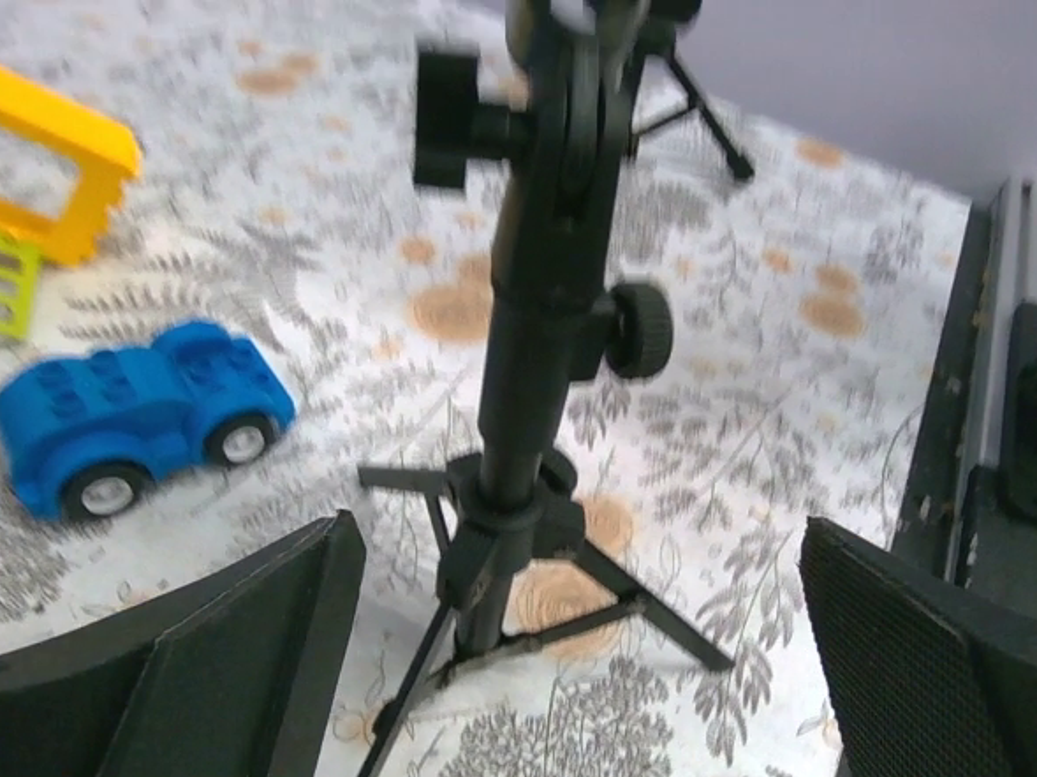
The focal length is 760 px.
I'm trying to figure out if the small black tripod at pixel (569, 325) or the small blue toy car at pixel (113, 418) is closer to the camera. Which?
=> small black tripod
What would you say the width of the small blue toy car at pixel (113, 418) is in cm? Just the number.
=> 5.0
